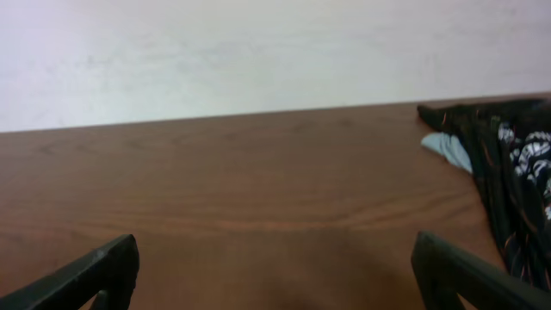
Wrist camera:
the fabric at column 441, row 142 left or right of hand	Right.
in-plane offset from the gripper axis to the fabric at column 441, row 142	Right: 24.7cm, then down: 8.4cm.
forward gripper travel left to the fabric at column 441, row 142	31.1cm.
